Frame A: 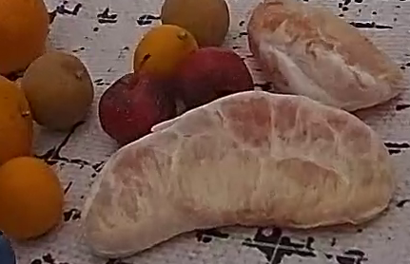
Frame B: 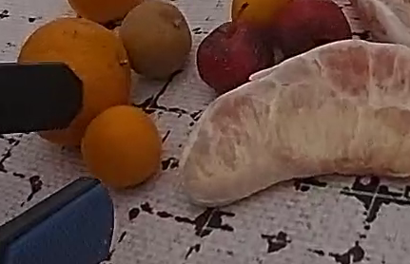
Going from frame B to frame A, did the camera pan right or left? right
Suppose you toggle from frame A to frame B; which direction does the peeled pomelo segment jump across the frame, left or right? right
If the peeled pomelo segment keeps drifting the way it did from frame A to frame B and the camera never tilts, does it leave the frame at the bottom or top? top
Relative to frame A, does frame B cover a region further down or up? down
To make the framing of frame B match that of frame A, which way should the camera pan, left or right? right
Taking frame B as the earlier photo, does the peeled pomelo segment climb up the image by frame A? no
